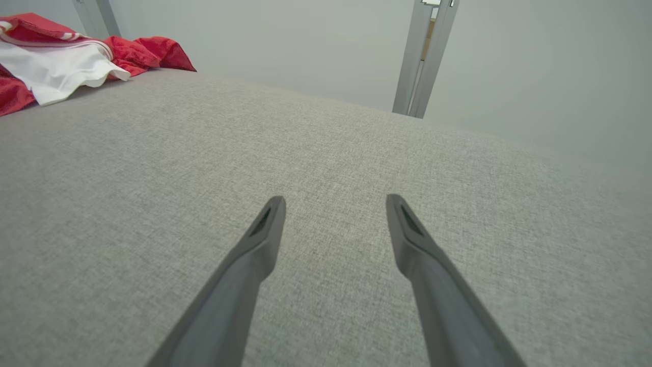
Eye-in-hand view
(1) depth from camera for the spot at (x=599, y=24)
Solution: Approximately 38.0 cm.
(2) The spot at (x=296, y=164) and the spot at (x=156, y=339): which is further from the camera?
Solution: The spot at (x=296, y=164).
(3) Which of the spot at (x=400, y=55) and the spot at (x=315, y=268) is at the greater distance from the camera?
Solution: The spot at (x=400, y=55).
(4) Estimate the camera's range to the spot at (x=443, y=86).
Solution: Approximately 53.5 cm.
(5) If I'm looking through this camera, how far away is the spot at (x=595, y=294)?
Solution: Approximately 12.2 cm.
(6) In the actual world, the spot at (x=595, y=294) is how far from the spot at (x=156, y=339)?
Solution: Approximately 21.1 cm.
